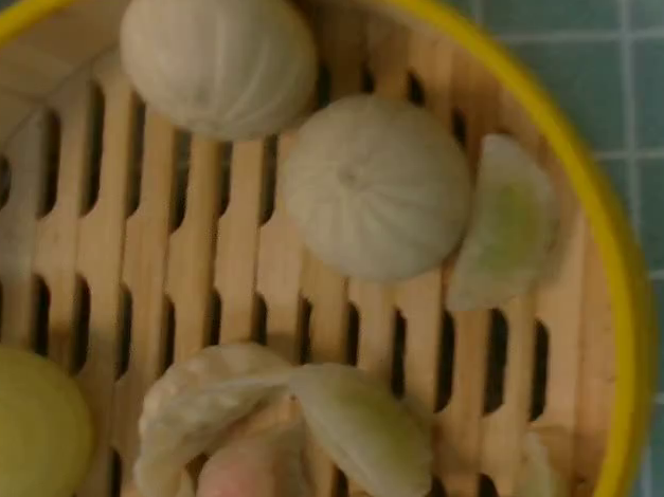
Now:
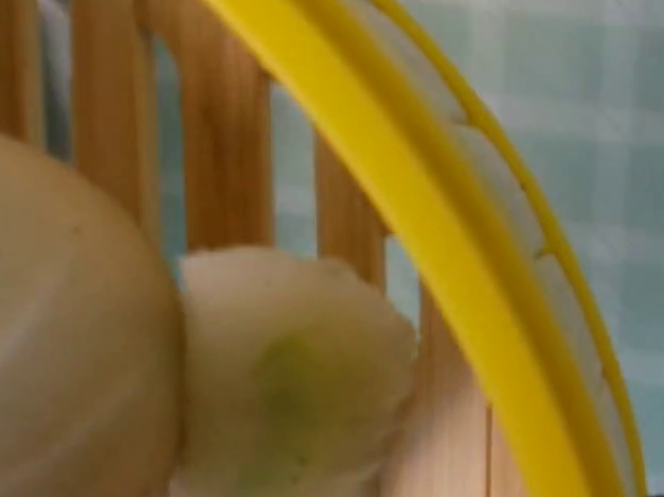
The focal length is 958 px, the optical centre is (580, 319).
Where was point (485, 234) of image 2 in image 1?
moved
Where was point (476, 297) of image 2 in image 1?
moved
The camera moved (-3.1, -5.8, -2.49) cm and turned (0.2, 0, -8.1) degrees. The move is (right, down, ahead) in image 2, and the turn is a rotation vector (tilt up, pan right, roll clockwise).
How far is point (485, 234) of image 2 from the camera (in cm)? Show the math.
Match in image 1: it moved, so can't triangulate
Depth by eye ≈ 7.5 cm
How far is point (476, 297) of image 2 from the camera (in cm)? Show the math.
Match in image 1: it moved, so can't triangulate
Depth by eye ≈ 7.5 cm
